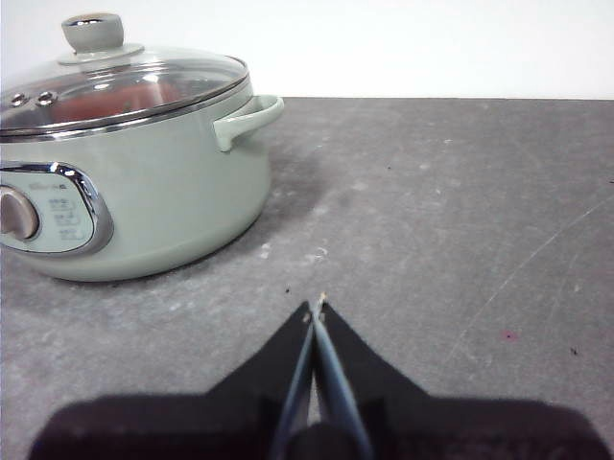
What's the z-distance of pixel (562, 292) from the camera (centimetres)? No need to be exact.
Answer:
31 cm
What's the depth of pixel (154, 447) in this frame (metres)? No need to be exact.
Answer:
0.05 m
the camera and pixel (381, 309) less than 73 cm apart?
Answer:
Yes
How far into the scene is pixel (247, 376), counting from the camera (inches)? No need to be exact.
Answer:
3 in
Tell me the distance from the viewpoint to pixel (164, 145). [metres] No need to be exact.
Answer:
0.31 m
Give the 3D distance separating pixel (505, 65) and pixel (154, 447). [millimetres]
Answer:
755 mm
